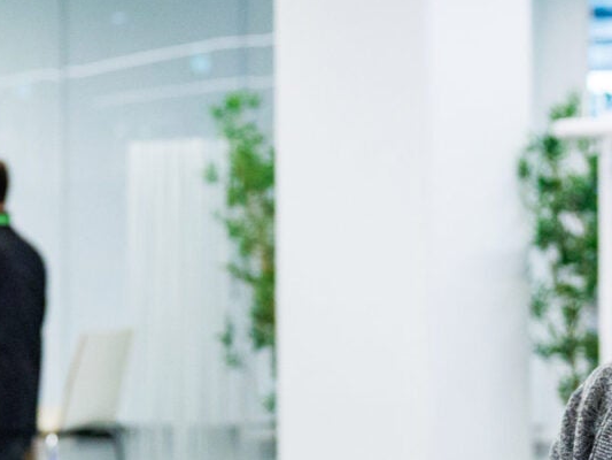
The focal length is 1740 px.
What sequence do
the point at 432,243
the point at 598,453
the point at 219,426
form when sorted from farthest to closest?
the point at 219,426, the point at 432,243, the point at 598,453

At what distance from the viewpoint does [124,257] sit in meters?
10.1

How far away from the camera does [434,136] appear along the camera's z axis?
458 centimetres

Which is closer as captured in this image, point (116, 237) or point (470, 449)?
point (470, 449)

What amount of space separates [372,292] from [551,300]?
1.76 meters

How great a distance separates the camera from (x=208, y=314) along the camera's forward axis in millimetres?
8967

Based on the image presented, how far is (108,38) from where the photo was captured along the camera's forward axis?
10.0 m

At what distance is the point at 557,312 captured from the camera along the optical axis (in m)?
7.43

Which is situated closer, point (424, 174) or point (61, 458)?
point (424, 174)

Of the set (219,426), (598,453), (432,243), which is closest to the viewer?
(598,453)

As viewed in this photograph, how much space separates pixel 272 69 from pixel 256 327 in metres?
1.92

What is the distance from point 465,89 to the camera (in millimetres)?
4755

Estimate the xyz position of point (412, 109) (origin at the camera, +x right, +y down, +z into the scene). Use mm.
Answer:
(277, -313, 4566)

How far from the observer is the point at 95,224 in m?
10.1

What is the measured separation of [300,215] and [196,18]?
17.9ft

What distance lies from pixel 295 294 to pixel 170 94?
5415 millimetres

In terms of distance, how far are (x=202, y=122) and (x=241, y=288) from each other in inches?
53.6

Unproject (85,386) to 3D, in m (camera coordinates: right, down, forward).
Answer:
(-0.90, 0.64, 7.07)

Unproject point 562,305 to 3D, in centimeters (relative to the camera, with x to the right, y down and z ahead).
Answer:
(89, 26, 615)

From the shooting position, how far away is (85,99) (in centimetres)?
1006

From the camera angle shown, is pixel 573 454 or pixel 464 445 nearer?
pixel 573 454

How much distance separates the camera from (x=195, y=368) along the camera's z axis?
9.03m

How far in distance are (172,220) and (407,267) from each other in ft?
14.5
